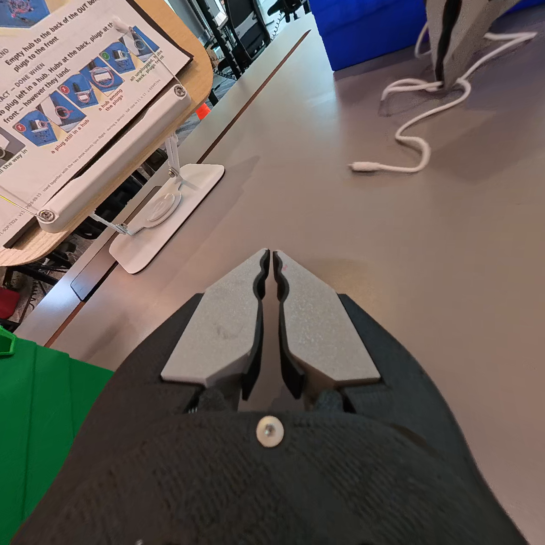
I'd like the distance from the camera to the spot at pixel 261,99. (Unit: centimeters) Number only.
47.3
Between the spot at pixel 124,232 and the white stand seen at 165,218, how far is it? (Unit: centimeters) Number only.
8.2
Of the green bin seen at 38,427 and the white stand seen at 165,218, is the latter farther from the camera?
yes
How long would a straight line from the spot at pixel 272,10 to the instruction sheet seen at 73,88 be? (Unit: centimeters) Number only.
415.7
How far is the spot at pixel 510,37 located from the green bin seen at 38,427? (Unit: centimeters) Number only.
50.4
I'm trying to tell which is farther from the camera, the spot at pixel 526,162 or the instruction sheet seen at 73,88.
instruction sheet seen at 73,88
Looking at this photo, what's the depth of the blue bin seen at 368,32? (Unit: centimeters) Number only.
31.5
